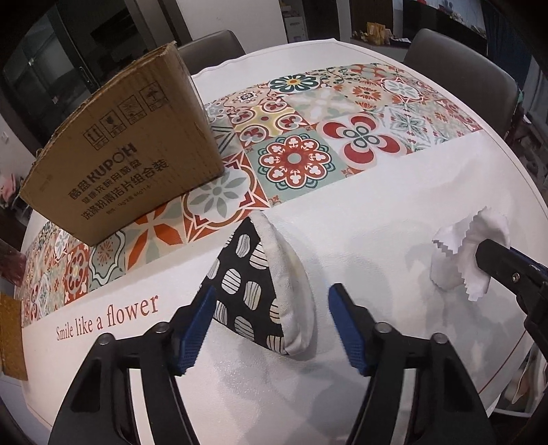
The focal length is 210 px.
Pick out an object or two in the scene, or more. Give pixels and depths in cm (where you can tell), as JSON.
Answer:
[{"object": "black dotted pouch", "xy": [253, 291], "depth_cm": 11.6}, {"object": "tablecloth", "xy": [394, 205], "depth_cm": 17.6}, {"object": "white cloth", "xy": [462, 260]}, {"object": "cardboard box", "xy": [130, 161], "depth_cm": 16.2}]

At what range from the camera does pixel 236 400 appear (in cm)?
12.8

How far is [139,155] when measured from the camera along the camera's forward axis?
0.531 ft

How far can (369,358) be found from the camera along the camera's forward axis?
60 millimetres

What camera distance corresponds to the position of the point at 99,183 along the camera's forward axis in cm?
16.1

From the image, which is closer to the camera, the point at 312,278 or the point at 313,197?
the point at 312,278

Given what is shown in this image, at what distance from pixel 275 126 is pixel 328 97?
113mm

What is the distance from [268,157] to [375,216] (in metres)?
0.134

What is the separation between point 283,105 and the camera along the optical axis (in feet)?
0.921

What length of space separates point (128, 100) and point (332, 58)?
1.638 feet

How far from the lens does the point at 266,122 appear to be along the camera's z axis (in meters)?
0.267

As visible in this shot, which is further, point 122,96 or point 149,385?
point 122,96

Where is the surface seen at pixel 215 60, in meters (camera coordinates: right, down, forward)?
(-0.178, -0.552, 0.490)

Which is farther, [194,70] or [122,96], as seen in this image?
[194,70]

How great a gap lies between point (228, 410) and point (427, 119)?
17.23 inches

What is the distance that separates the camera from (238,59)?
1.543ft

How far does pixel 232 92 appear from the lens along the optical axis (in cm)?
34.3

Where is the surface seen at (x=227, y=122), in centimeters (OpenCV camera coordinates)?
(-6.7, -17.0, 28.7)
